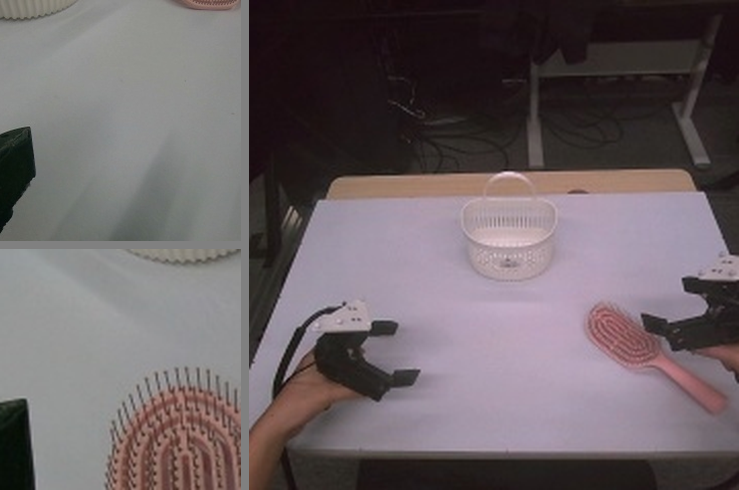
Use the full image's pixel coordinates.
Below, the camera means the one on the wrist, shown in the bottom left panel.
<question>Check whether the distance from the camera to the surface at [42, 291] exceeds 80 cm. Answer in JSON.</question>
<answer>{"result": false}</answer>
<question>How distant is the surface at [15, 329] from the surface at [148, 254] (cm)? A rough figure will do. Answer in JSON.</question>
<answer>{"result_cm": 10}</answer>
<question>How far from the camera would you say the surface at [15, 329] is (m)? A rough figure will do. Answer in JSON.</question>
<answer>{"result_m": 0.30}</answer>
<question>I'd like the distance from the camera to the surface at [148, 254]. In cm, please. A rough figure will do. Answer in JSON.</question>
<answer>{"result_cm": 31}</answer>
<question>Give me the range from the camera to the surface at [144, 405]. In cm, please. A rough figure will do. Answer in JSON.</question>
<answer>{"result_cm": 22}</answer>
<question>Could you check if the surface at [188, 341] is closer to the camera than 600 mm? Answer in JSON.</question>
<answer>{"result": true}</answer>
